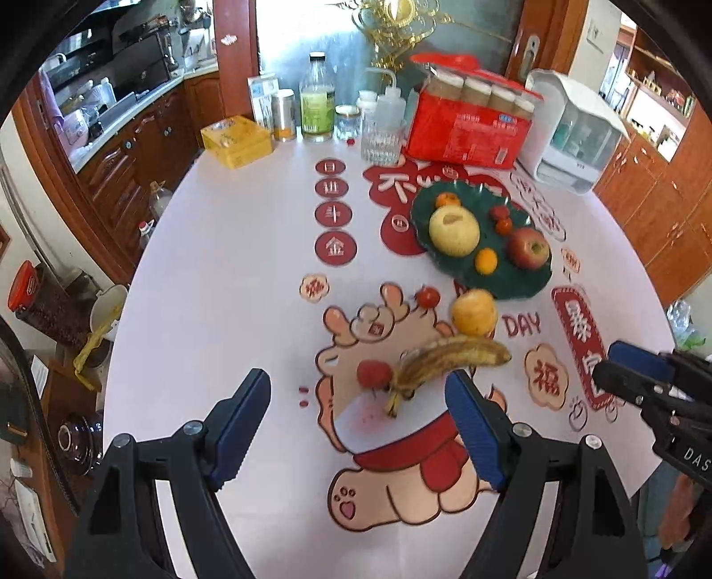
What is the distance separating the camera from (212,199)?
0.403 meters

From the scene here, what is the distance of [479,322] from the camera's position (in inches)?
10.50

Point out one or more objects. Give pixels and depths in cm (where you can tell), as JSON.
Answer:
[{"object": "cherry tomato", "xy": [428, 296], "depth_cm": 30.4}, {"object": "yellow pear", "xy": [454, 232], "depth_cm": 31.7}, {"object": "spotted banana", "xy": [450, 356], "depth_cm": 25.7}, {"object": "kumquat", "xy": [486, 259], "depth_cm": 33.0}, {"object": "yellow box", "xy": [236, 140], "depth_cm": 42.8}, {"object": "small mandarin", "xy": [446, 199]}]

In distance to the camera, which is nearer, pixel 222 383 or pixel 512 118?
pixel 222 383

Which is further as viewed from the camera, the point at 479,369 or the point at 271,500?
the point at 479,369

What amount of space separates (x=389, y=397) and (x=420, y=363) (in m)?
0.045

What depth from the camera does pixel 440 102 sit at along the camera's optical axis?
1.212 ft

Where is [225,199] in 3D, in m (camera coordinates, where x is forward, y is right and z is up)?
(0.402, -0.217, 0.172)

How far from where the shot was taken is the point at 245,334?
11.35 inches

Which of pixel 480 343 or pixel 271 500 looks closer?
pixel 271 500

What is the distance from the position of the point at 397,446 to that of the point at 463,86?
0.576 meters

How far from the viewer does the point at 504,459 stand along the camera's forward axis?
6.2 cm

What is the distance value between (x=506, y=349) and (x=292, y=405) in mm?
239

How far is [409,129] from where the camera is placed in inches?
18.03

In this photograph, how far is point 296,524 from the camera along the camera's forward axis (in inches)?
7.56

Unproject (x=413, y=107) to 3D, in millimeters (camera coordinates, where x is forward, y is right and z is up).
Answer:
(430, 116, 383)

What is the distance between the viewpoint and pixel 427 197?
0.398 m

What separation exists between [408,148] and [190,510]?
588 mm
